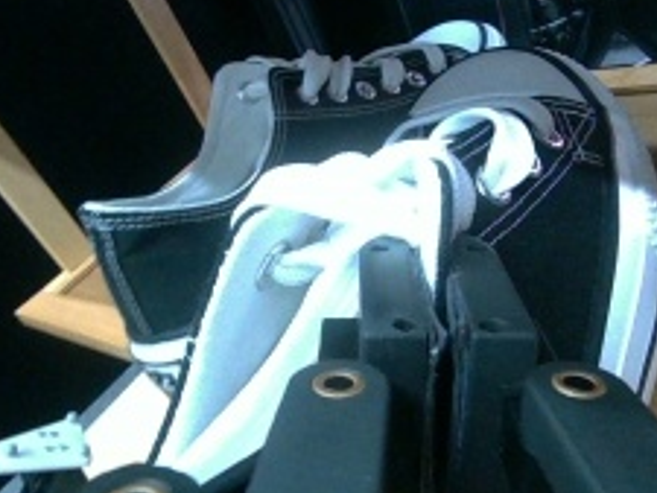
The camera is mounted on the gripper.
point (106, 348) distance from viewpoint = 0.31 m.
nearer item, point (386, 231) vs point (430, 377) = Point (430, 377).
straight-line distance point (135, 103) to point (462, 453) = 1.40 m.
point (378, 383) depth value = 0.07 m.
distance camera to point (135, 103) = 1.37 m.
sensor-to-point (462, 453) distance = 0.08 m.
point (515, 395) camera distance = 0.08 m.
point (106, 348) → point (430, 377) length = 0.26 m.
